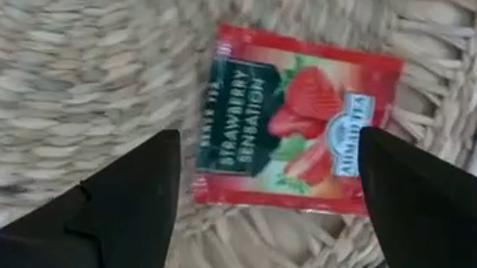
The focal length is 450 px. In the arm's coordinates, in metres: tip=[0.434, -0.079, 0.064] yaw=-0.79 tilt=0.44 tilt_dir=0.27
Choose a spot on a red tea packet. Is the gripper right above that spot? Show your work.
Red tea packet: at (292, 118)
Spot straight below the gripper: (228, 129)
Offset right in the picture ≈ 0.024 m
Offset up in the picture ≈ 0.003 m
Picture right, in the arm's axes = (cos(yaw), sin(yaw)) = (cos(-0.79), sin(-0.79)) = (0.704, -0.710)
Picture up, in the arm's axes = (-sin(yaw), cos(yaw)) = (0.710, 0.704)
Move = offset right · picture right + offset up · picture up = 0.024 · (0.704, -0.710) + 0.003 · (0.710, 0.704) = (0.019, -0.015) m
Goal = tip + move = (0.434, -0.079) + (0.019, -0.015) = (0.453, -0.094) m
Distance to move = √(0.019² + (-0.015)²) = 0.024 m
Lined up (within 0.02 m)? 0.024 ≥ 0.02, so no
